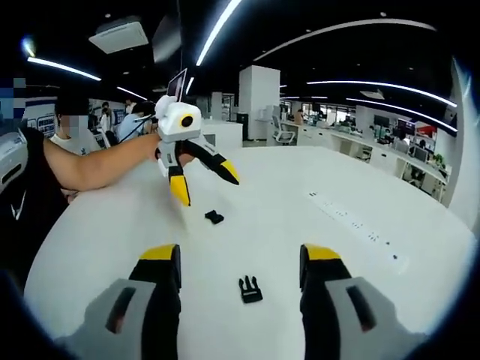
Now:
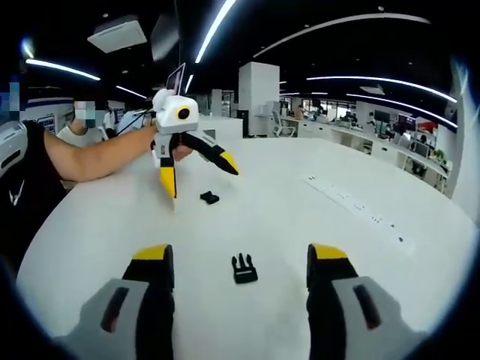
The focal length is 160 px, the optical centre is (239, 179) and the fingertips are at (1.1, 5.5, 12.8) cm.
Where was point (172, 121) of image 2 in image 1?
[175, 129]
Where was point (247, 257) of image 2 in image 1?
[252, 279]
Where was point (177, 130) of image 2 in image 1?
[180, 138]
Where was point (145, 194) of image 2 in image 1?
[148, 204]
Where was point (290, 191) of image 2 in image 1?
[291, 208]
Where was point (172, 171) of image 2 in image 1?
[183, 180]
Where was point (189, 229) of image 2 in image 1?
[196, 249]
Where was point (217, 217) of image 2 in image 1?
[222, 235]
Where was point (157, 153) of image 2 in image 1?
[164, 162]
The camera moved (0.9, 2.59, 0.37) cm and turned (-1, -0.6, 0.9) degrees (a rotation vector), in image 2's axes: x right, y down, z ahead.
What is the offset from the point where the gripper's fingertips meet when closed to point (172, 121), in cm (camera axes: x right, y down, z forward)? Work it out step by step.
Same point in image 1: (175, 129)
Lens distortion: too large to triangulate
Depth ~ 22.9 cm
Right of the camera ~ -10.8 cm
Down from the camera ~ -9.3 cm
Offset = (right, down, depth) - fingertips = (-10.8, -9.3, 22.9) - (1.1, 5.5, 12.8) = (-11.9, -14.8, 10.1) cm
Between the fingers? no
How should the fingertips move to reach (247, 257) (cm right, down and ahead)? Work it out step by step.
Same point in image 1: (252, 279)
Lens distortion: too large to triangulate
Depth ~ 14.4 cm
Right of the camera ~ 0.8 cm
Down from the camera ~ 7.6 cm
Offset = (right, down, depth) - fingertips = (0.8, 7.6, 14.4) - (1.1, 5.5, 12.8) = (-0.3, 2.1, 1.6) cm
Between the fingers? no
